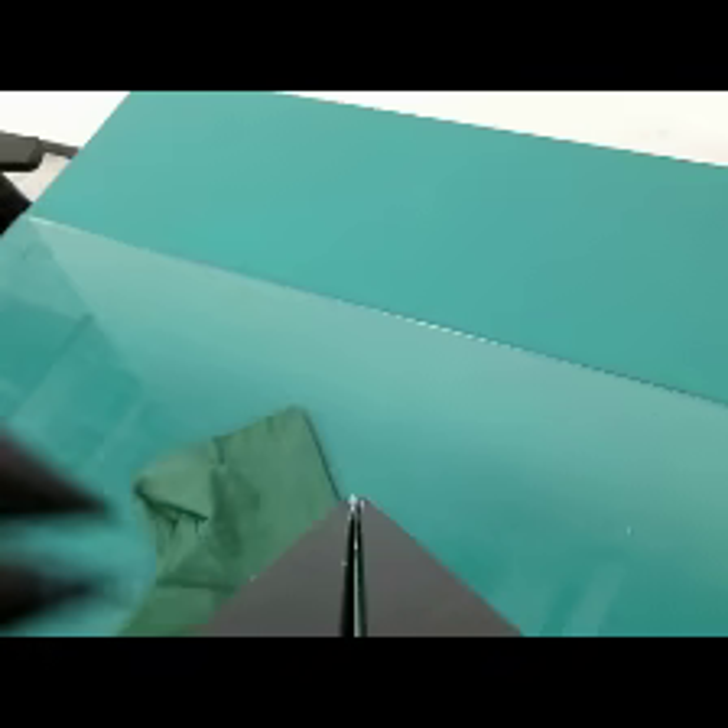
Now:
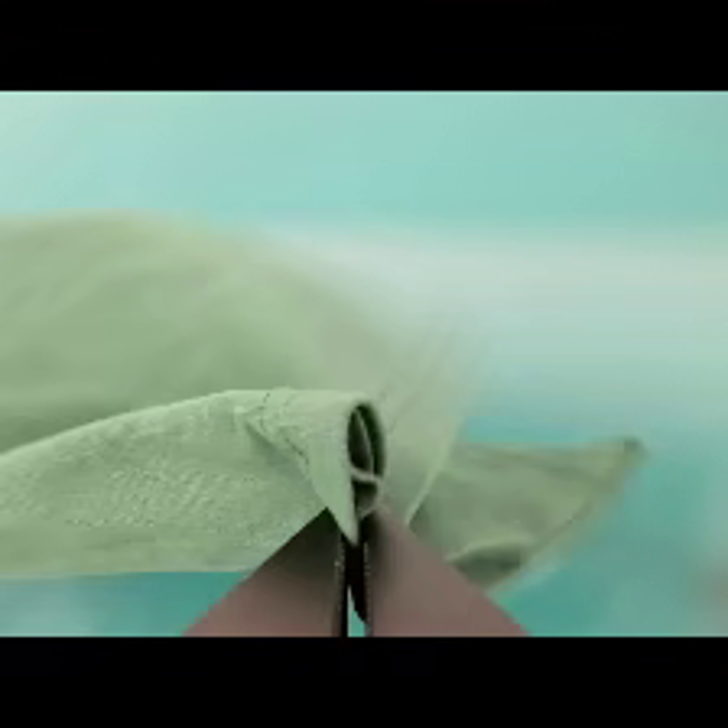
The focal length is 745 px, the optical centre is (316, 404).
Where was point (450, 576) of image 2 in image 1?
on the gripper
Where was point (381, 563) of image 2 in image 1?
on the gripper
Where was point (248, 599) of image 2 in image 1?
on the gripper
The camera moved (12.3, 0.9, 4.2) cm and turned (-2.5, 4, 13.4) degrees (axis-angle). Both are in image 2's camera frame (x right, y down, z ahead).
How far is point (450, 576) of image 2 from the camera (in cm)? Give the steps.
Match in image 1: it moves with the camera, so can't triangulate
Depth by eye ≈ 12.2 cm
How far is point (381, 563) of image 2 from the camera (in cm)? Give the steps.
Match in image 1: it moves with the camera, so can't triangulate
Depth by eye ≈ 13.2 cm
